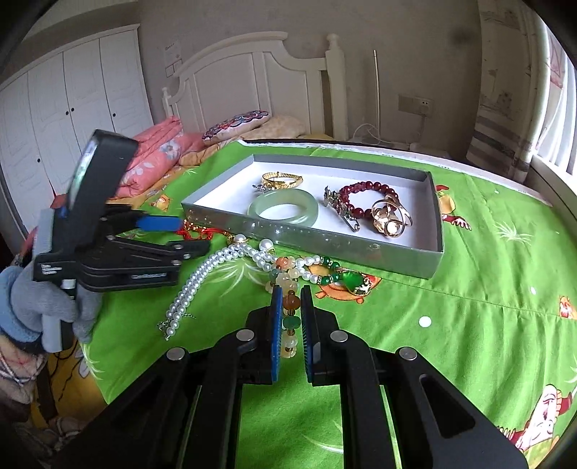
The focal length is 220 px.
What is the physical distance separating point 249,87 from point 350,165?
1.169m

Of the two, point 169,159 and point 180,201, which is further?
point 169,159

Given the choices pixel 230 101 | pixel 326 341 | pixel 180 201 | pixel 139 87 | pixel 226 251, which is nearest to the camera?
pixel 326 341

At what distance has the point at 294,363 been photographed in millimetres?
129

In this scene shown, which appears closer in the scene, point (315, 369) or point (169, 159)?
point (315, 369)

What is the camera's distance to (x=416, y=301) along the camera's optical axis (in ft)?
0.491

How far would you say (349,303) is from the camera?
0.160 m

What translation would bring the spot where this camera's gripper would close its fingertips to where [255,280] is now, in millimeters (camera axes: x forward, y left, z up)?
(61, 32, 0)

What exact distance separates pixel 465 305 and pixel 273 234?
0.186m

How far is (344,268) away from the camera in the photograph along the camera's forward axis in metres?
0.183

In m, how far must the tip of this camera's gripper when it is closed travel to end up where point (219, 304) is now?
0.076

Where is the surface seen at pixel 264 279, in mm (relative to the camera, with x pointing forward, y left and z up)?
(189, 23, -35)

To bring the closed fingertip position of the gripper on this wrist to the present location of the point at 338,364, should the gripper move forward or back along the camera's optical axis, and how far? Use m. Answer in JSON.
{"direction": "back", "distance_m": 0.066}

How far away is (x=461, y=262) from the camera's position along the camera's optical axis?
167 mm

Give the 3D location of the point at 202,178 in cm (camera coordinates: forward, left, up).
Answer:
(40.1, 17.3, 11.8)

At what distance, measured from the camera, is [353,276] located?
0.562ft

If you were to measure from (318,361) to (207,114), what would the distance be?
1.716 meters

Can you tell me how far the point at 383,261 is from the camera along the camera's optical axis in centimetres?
17.2

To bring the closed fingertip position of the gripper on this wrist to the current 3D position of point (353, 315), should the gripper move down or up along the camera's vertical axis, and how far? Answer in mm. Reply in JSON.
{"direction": "down", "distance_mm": 20}

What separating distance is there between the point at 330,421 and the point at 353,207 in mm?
204

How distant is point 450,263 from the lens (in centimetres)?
17.0

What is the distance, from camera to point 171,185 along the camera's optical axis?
0.384 metres

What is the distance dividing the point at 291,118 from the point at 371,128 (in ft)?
1.401

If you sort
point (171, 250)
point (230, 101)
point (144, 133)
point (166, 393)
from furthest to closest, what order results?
point (230, 101), point (144, 133), point (171, 250), point (166, 393)

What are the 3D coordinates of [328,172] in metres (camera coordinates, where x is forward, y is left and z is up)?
(0.325, -0.057, 0.100)

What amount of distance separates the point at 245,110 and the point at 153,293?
52.68 inches

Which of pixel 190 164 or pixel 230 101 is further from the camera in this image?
pixel 230 101
